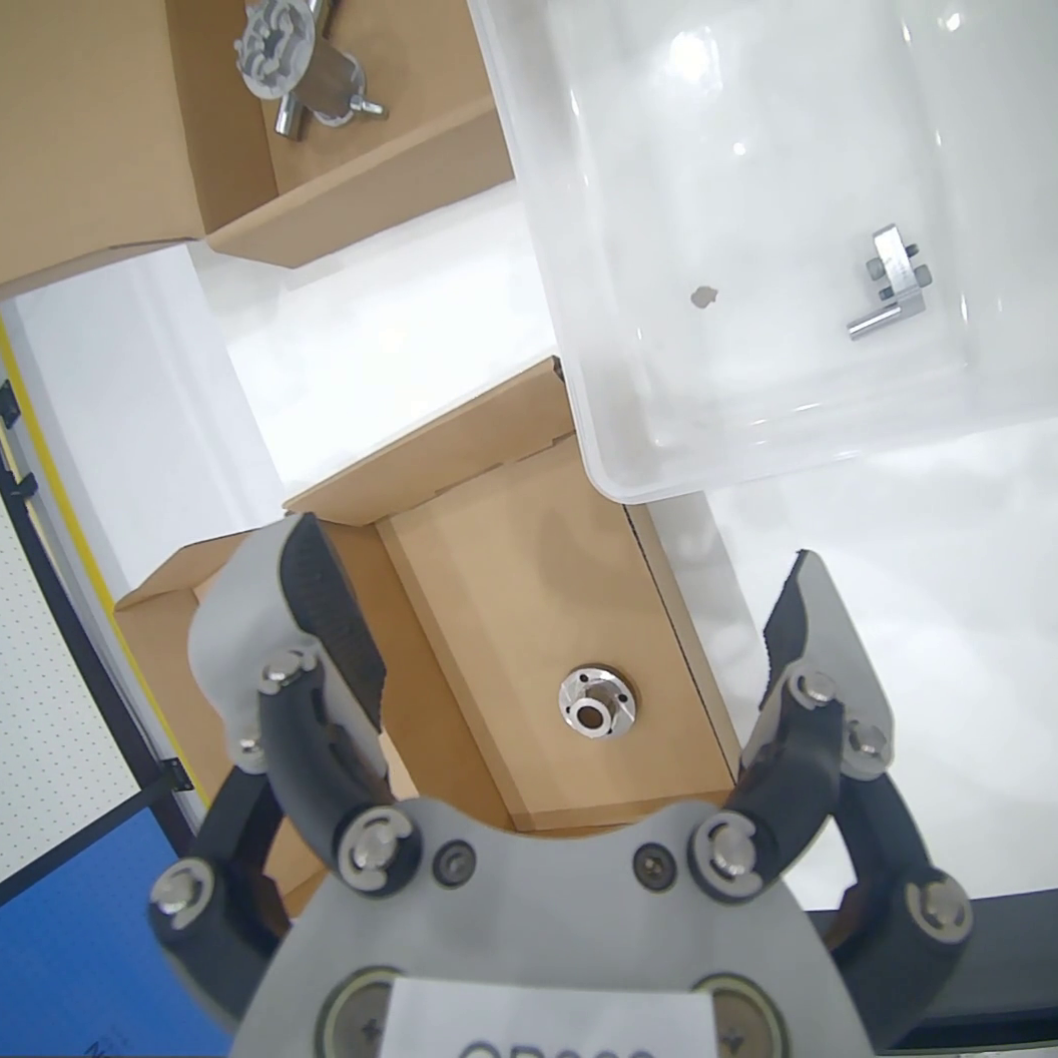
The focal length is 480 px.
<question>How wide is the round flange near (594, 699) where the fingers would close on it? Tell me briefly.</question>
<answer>Best guess: 5 cm.</answer>
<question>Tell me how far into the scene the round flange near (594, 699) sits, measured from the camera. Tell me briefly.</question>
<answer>About 31 cm from the camera.</answer>
